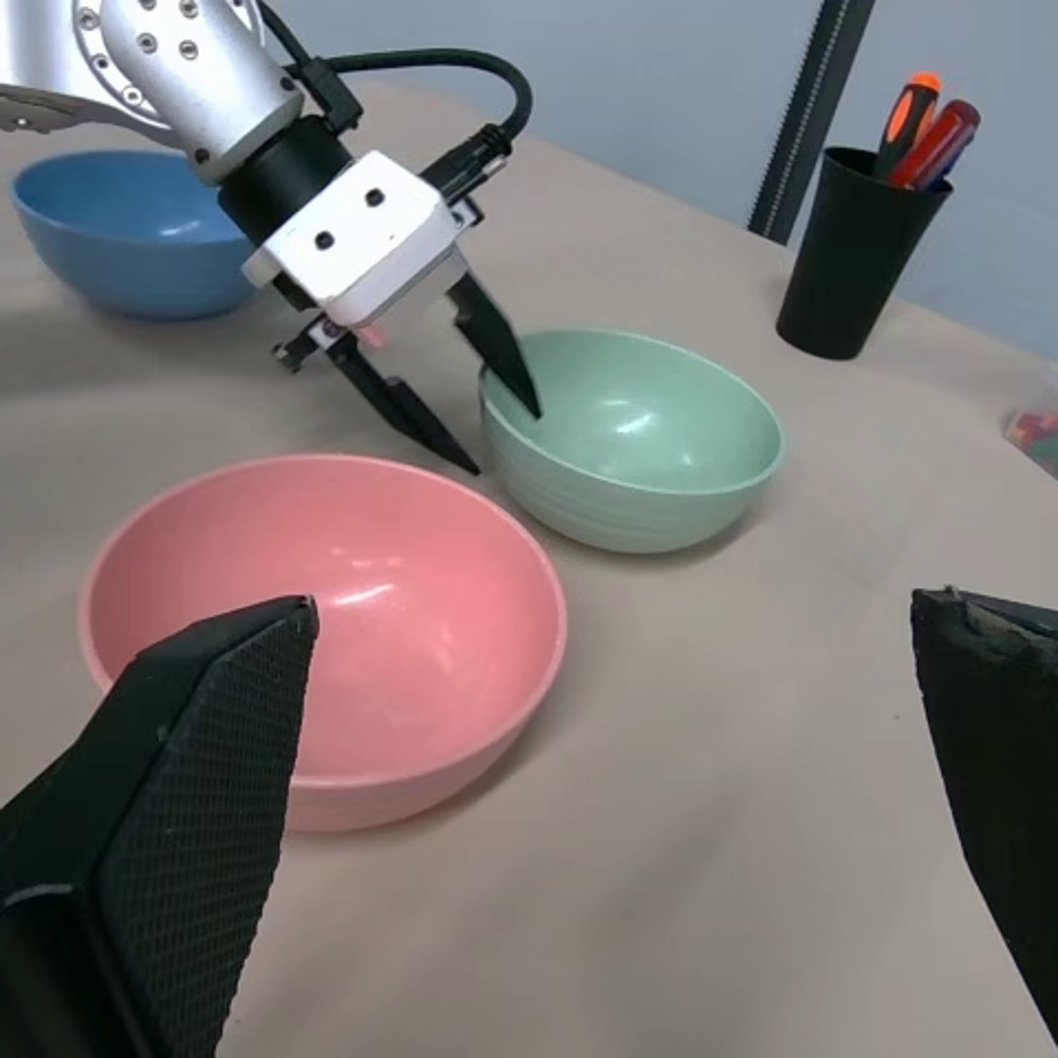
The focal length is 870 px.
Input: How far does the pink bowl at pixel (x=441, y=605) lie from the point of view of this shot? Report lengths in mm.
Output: About 299 mm
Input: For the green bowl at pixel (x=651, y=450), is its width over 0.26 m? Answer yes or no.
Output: No
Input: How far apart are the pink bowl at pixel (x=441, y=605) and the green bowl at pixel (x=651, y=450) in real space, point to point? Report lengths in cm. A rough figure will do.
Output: About 16 cm
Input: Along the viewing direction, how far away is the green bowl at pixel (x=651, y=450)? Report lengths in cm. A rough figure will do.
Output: About 41 cm
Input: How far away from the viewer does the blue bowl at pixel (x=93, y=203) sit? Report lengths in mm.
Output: About 459 mm
